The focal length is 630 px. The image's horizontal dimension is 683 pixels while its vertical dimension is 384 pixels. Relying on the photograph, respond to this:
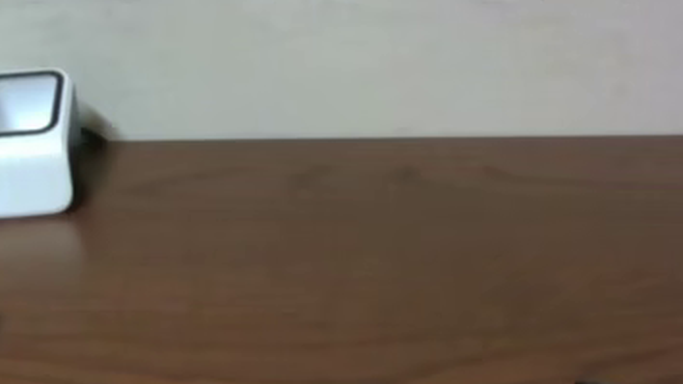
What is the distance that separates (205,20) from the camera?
1.809 ft

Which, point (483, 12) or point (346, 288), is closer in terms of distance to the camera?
point (346, 288)

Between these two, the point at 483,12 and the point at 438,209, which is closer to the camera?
the point at 438,209

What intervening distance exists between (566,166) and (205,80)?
32.4cm

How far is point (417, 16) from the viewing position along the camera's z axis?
56.3 cm

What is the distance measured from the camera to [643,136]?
0.630m

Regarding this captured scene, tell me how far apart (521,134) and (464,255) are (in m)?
0.218

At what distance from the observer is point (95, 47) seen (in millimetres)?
555

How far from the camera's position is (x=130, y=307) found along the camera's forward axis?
0.376 meters

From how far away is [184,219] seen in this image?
18.56 inches

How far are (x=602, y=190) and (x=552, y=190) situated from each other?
38mm

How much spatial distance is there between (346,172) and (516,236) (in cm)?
15.1

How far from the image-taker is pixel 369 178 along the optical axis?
1.771ft

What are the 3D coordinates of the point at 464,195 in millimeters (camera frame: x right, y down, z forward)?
(94, 4, 521)

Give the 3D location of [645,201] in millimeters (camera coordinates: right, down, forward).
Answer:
(227, 9, 522)

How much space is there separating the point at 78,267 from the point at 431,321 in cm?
23.7

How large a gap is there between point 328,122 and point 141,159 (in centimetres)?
17.9

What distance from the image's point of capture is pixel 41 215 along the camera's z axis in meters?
0.463

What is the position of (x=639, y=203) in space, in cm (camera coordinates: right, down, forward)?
(22.1, 1.0, 51.9)

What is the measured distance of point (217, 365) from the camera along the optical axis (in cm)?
33.6

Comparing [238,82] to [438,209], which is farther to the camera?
[238,82]

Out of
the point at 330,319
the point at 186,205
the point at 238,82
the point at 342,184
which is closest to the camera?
the point at 330,319

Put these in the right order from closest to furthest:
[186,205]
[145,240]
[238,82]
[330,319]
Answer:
[330,319] → [145,240] → [186,205] → [238,82]
